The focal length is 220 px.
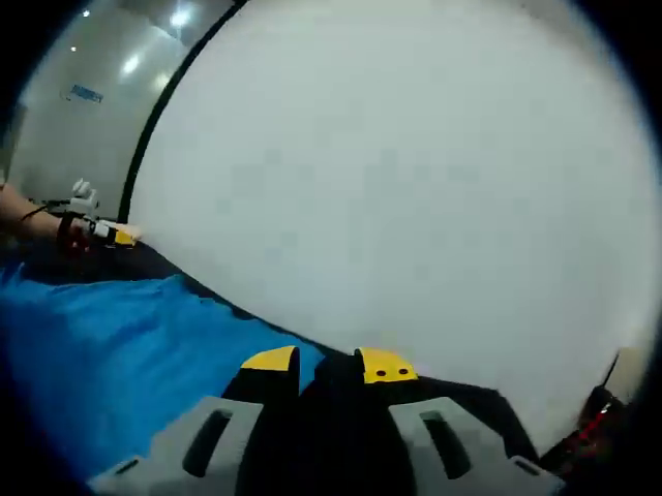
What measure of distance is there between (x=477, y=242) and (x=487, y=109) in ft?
0.931

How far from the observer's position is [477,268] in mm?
297

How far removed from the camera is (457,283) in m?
0.307

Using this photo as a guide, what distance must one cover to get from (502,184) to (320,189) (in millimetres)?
337

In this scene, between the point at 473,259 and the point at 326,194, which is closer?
the point at 473,259

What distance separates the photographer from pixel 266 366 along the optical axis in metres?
0.082

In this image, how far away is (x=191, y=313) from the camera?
0.321m

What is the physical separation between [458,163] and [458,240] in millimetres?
134

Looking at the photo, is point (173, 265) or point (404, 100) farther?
point (173, 265)

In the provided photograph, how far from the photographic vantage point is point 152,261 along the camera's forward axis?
483mm

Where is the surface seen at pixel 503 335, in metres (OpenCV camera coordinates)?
(0.305, 0.155, 0.271)

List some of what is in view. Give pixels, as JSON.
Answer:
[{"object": "dark vertical strip", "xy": [166, 100]}, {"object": "blue cloth", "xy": [114, 350]}]

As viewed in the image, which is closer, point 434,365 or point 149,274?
point 434,365

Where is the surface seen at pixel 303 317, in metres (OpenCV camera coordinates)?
(-0.049, 0.132, 0.392)

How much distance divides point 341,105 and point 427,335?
46.7cm

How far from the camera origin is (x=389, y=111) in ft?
1.162

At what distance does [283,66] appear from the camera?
44.3 centimetres

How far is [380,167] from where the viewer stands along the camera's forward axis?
0.356m
